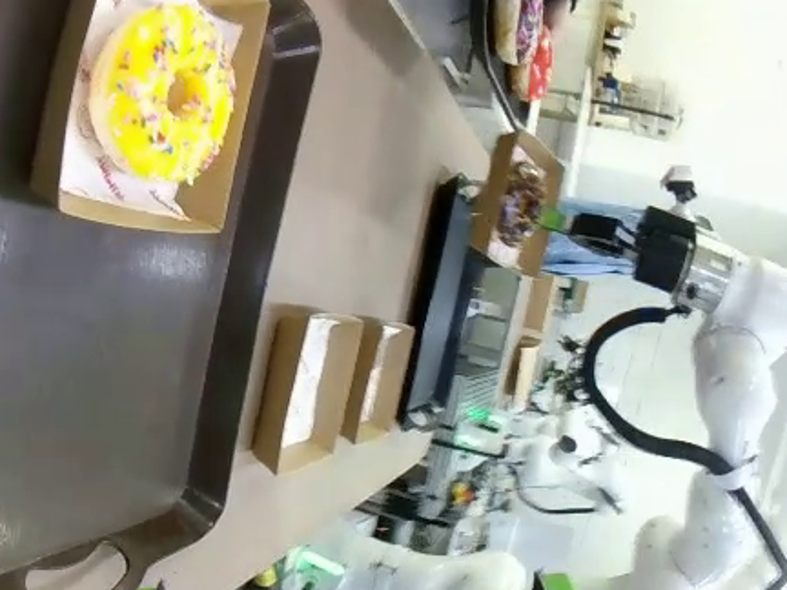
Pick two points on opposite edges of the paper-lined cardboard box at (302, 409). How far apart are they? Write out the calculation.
True size ≈ 15.0 cm
Edges: (291, 469), (322, 312)
Apparent size = √((322 - 291)² + (469 - 312)²) = 160 px
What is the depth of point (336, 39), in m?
0.512
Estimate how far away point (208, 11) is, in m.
0.335
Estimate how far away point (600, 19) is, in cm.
383.9
